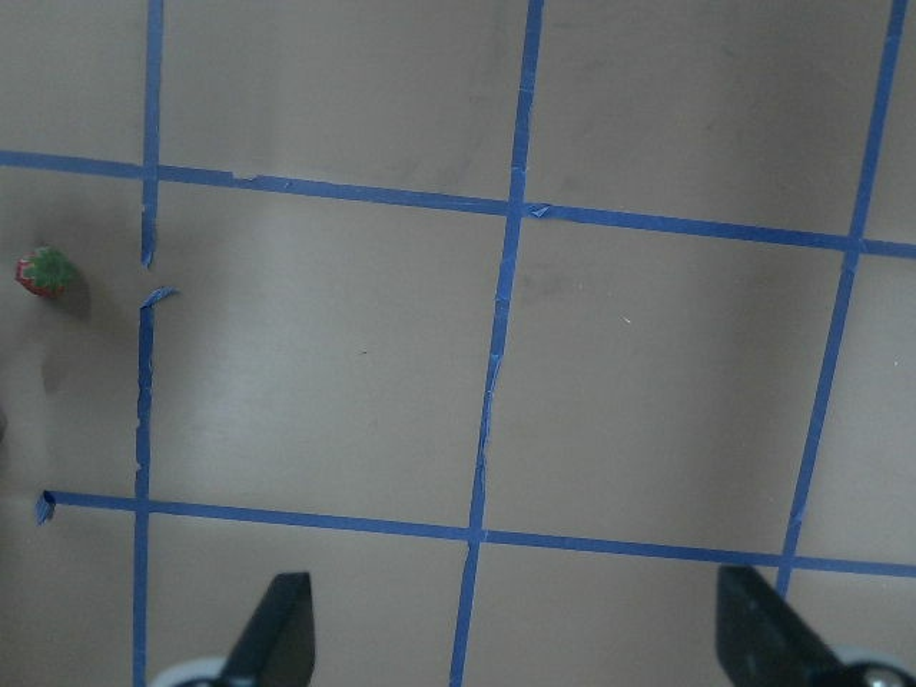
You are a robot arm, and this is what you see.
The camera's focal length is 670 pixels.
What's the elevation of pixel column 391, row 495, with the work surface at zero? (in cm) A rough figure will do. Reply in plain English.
Pixel column 391, row 495 is 0 cm above the work surface.
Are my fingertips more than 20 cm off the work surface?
yes
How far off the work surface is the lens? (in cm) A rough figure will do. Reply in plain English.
The camera is 46 cm above the work surface.
